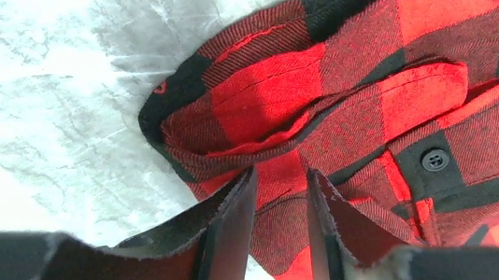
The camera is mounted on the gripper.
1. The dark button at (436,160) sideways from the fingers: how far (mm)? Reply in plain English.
The arm's lateral step to align the jaws with the dark button at (436,160) is 74 millimeters right.
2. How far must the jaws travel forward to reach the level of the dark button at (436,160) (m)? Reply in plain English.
Only counting the approach direction, the dark button at (436,160) is forward of the fingertip plane by 0.020 meters.
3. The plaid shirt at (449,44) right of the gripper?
yes
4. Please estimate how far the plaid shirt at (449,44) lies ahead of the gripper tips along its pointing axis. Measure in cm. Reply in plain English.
Ignoring sideways offset, the plaid shirt at (449,44) is ahead of the fingertips along the tool axis by 4.4 centimeters.
